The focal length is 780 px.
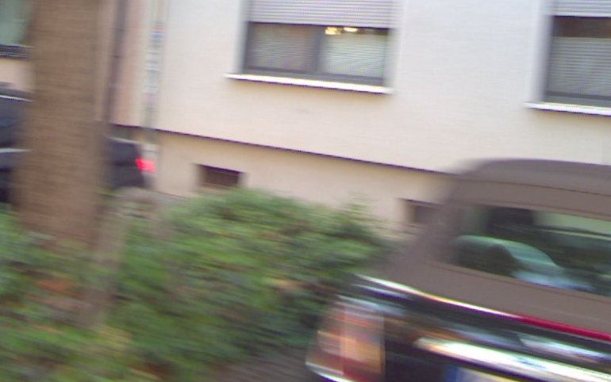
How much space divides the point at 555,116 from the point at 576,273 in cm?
420

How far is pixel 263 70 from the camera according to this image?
9.81 metres

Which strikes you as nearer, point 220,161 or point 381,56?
point 381,56

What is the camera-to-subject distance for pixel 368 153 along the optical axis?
29.6 feet

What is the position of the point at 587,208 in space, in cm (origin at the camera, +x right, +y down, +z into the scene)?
(91, 5, 261)

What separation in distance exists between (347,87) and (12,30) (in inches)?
257

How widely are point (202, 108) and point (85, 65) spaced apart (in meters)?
6.78

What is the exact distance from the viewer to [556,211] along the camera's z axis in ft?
8.66

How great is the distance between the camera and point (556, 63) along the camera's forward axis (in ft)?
27.1

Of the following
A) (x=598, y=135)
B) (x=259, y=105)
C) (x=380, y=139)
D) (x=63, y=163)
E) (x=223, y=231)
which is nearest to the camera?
(x=63, y=163)

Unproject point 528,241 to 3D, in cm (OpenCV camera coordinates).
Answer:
(88, 19, 323)

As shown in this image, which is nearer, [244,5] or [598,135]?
[598,135]

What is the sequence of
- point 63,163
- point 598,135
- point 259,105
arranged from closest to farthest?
point 63,163 < point 598,135 < point 259,105

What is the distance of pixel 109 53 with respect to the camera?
350 centimetres

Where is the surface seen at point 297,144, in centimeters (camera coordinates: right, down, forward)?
(-11, -54, 945)

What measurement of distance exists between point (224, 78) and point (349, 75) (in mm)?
1695

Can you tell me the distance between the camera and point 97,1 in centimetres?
330

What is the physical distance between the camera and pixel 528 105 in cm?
818

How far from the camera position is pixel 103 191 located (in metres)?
3.61

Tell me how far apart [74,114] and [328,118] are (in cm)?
606

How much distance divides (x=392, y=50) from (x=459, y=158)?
1.45 metres

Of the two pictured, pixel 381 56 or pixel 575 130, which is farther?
pixel 381 56

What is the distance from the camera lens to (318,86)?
923 centimetres
